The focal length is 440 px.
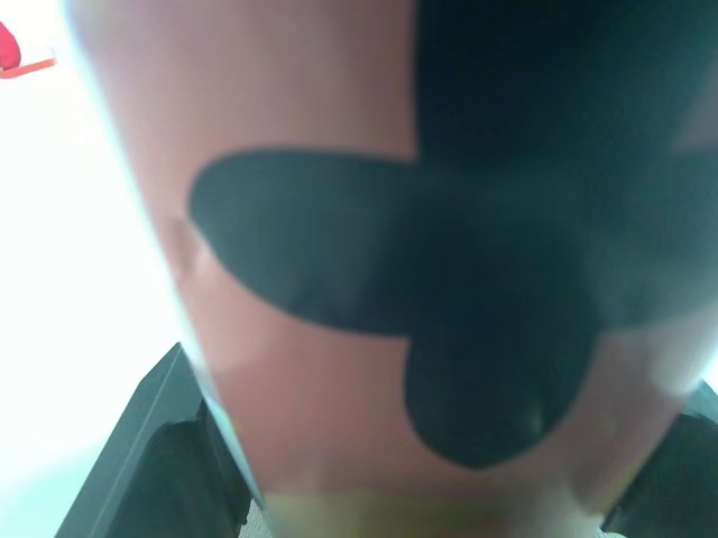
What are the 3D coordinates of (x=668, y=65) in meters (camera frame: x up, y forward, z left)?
(0.020, 0.043, -0.031)

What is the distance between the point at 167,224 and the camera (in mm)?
57

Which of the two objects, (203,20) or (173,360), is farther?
(173,360)

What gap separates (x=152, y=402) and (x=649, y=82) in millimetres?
74

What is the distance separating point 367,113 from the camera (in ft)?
0.149

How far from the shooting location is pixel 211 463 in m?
0.066

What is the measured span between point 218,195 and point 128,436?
3.7 centimetres

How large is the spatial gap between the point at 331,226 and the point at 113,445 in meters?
0.044

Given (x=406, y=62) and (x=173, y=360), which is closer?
(x=406, y=62)

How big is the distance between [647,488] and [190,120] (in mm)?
81

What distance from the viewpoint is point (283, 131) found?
4.7cm

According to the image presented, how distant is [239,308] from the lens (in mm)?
58

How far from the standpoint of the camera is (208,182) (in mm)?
51

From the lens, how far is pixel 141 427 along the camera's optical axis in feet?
0.203

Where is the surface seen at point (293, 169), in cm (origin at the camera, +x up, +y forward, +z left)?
(1.1, 4.9, 0.7)

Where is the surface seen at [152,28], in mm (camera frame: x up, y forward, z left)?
(25, 45, 21)

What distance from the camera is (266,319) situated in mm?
58

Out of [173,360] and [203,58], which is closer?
[203,58]

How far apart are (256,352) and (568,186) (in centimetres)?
4.4

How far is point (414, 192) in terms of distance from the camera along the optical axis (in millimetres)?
48
